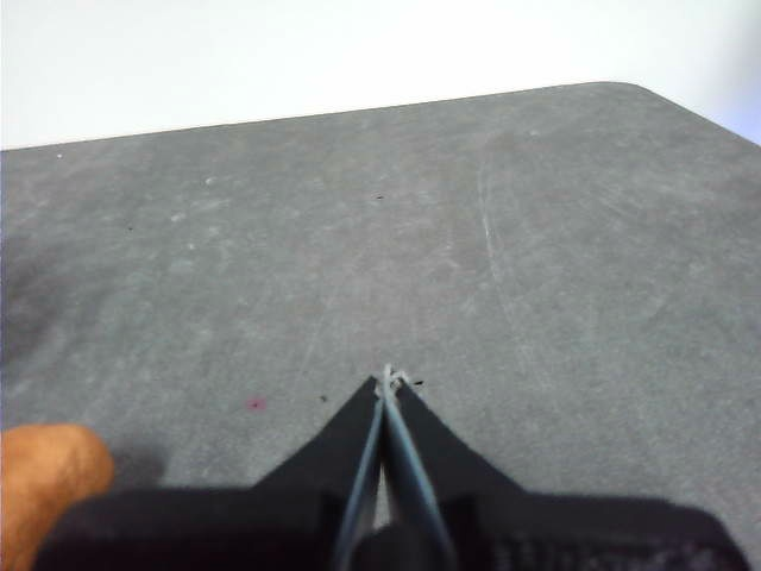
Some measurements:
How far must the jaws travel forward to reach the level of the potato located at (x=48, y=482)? 50 millimeters
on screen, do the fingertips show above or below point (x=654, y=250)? below
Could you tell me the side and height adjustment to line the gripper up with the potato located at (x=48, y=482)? left 131 millimeters, then down 74 millimeters
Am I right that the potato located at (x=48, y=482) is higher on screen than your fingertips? no
